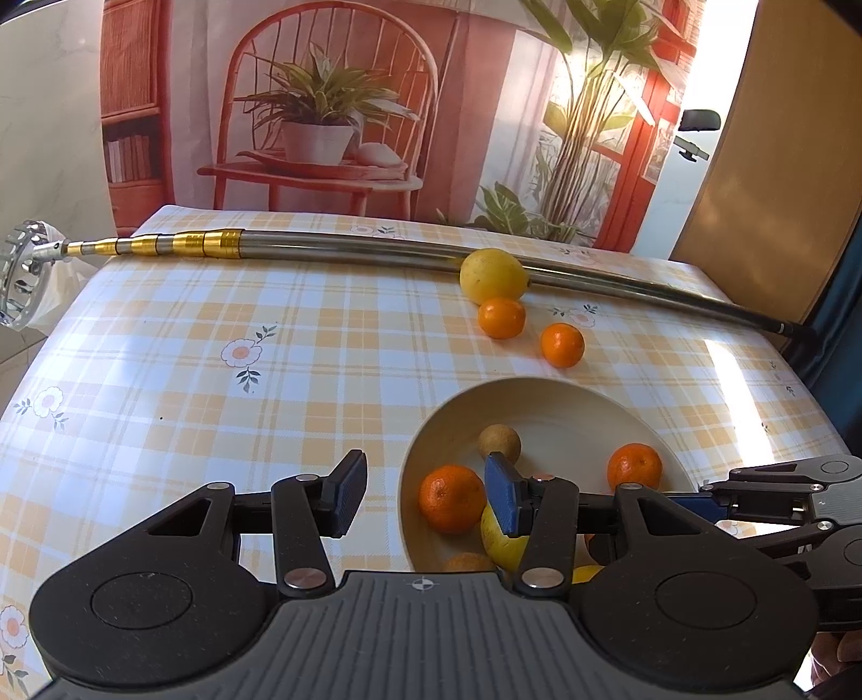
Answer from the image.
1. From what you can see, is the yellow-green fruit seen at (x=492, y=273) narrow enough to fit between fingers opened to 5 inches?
yep
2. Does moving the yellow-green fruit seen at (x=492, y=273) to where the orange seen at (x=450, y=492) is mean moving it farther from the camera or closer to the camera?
closer
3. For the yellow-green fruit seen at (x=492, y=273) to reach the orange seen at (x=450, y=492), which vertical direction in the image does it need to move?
down
